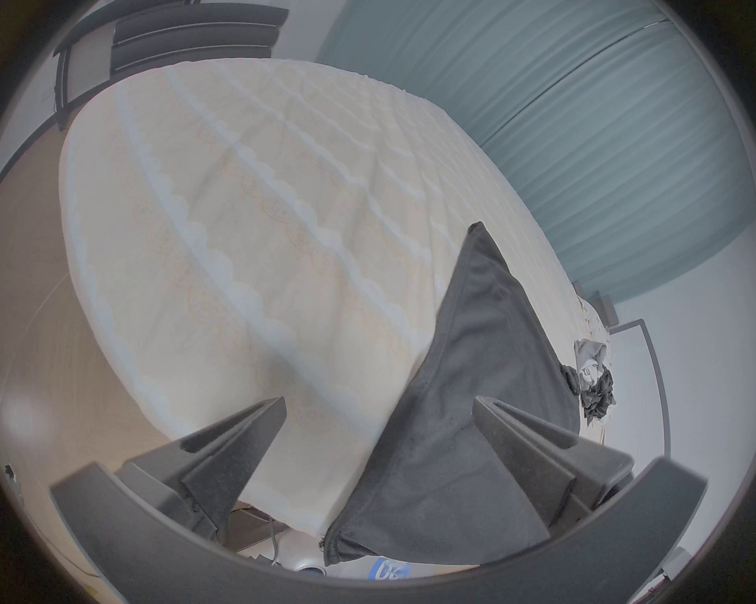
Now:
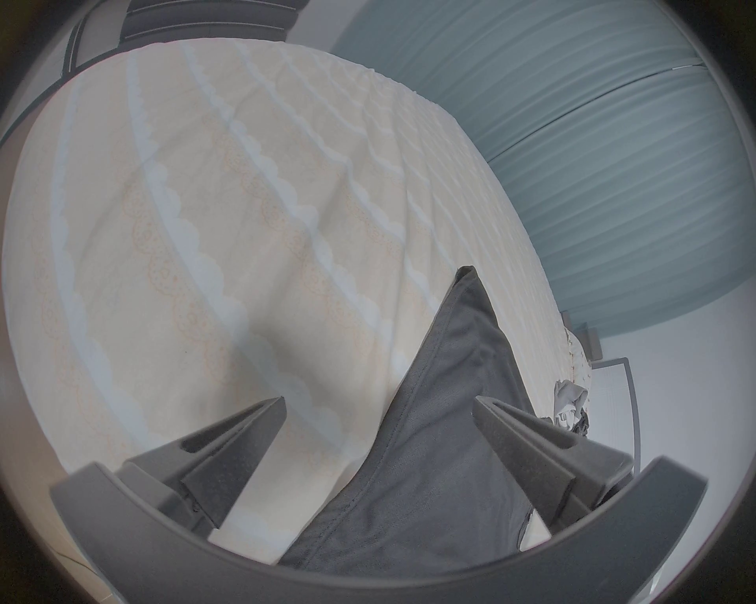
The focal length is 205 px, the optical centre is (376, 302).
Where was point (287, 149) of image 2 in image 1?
[332, 143]
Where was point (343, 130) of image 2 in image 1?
[364, 129]
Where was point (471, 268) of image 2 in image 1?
[480, 223]
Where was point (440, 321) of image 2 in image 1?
[463, 261]
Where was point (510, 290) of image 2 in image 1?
[517, 251]
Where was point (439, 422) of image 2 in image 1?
[477, 333]
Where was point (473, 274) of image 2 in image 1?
[482, 227]
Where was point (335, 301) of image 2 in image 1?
[390, 239]
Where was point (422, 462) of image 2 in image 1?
[471, 362]
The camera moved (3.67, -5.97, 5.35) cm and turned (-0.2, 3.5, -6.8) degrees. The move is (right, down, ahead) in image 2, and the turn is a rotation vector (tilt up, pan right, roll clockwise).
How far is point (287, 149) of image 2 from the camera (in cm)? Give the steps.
In image 1: (332, 143)
Lens distortion: too large to triangulate
Depth ≈ 14.4 cm
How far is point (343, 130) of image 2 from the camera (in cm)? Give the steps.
In image 1: (364, 129)
Lens distortion: too large to triangulate
Depth ≈ 19.8 cm
